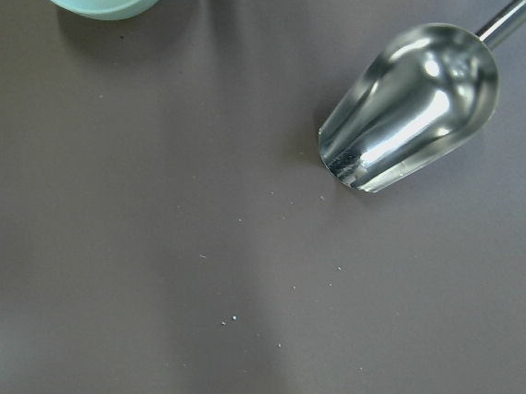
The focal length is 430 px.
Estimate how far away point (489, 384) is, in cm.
35.5
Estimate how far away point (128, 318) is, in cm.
38.8
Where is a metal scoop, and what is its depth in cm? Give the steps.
Pixel: (427, 92)
Endpoints: (397, 37), (483, 123)
Span in pixels = sqrt((483 - 397)^2 + (123 - 37)^2) = 122 px
Real span: about 9.4 cm
Depth = focal length * real span / span in pixels = 430 * 9.4 / 122 = 33.1 cm
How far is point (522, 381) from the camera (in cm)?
35.2
